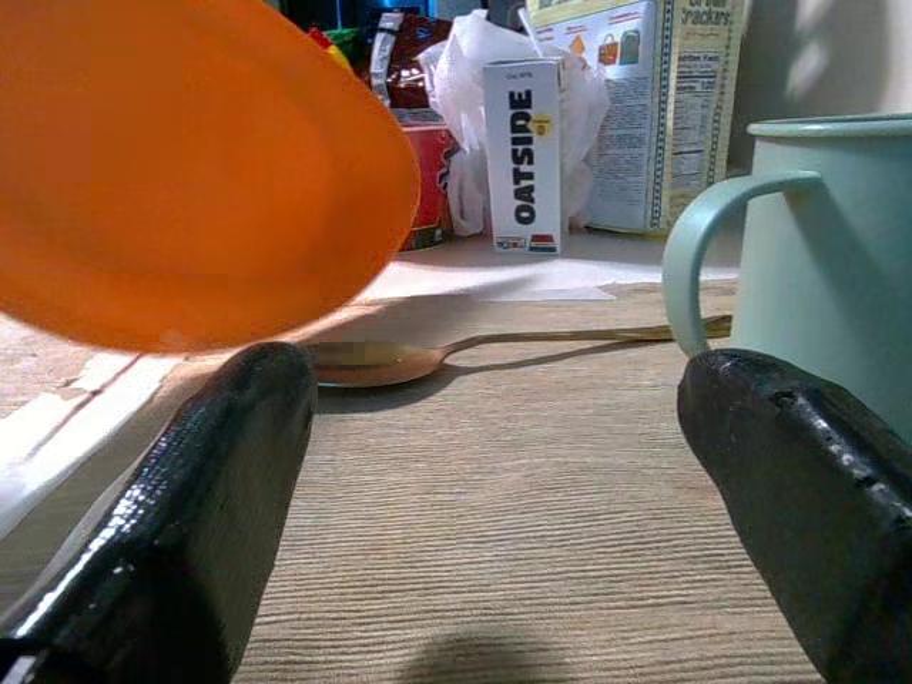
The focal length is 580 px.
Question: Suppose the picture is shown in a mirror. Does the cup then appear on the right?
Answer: No.

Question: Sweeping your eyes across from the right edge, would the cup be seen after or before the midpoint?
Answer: Before.

